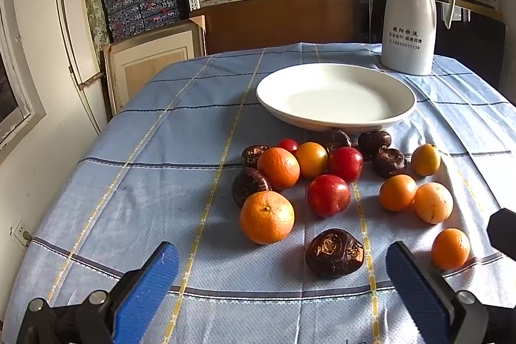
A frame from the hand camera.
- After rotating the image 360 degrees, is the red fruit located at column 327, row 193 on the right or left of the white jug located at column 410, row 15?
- Left.
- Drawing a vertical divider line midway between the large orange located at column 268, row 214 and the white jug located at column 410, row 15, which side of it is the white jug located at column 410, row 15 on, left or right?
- Right.
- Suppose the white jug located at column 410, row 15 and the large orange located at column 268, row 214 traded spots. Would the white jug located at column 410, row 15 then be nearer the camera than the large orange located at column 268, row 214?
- Yes.
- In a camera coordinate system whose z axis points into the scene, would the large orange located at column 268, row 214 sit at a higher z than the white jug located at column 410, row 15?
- No.
